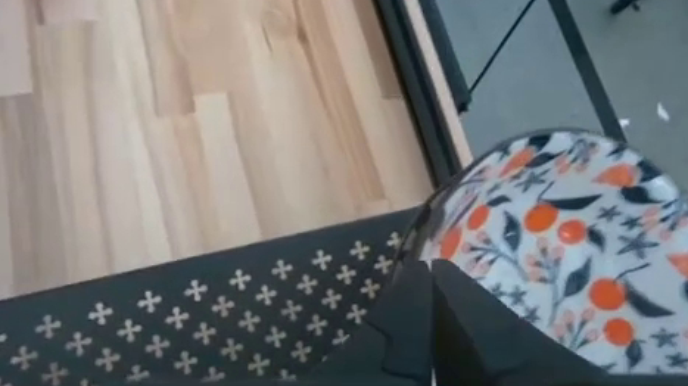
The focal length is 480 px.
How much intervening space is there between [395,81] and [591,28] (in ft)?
5.134

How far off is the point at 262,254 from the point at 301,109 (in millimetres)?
192

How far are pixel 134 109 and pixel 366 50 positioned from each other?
17.8cm

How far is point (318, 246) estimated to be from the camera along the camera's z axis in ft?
0.644

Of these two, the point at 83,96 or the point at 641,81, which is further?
the point at 641,81

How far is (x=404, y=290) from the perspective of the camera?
0.085m

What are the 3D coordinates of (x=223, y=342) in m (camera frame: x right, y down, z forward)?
(-0.044, 0.055, 0.179)

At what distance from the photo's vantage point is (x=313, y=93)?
14.54 inches

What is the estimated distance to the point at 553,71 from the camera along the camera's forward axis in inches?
60.03

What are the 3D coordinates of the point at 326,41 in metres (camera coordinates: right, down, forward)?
(-0.013, -0.120, 0.385)

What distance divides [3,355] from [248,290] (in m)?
0.080

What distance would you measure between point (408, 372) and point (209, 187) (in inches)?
11.56

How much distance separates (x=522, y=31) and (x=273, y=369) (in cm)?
162.7

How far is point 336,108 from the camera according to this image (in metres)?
0.369

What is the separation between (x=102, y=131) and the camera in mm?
333

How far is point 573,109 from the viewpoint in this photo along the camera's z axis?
149.4 centimetres

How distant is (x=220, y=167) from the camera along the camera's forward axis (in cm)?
33.9

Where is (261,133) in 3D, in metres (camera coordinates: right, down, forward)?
(-0.059, -0.043, 0.352)

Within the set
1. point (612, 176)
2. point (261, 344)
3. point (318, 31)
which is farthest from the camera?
point (318, 31)

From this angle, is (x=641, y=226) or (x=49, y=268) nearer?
(x=641, y=226)

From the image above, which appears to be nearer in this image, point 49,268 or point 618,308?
point 618,308

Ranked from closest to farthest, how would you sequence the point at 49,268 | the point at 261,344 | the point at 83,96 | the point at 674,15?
the point at 261,344 → the point at 49,268 → the point at 83,96 → the point at 674,15

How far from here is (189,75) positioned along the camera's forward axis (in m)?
0.356
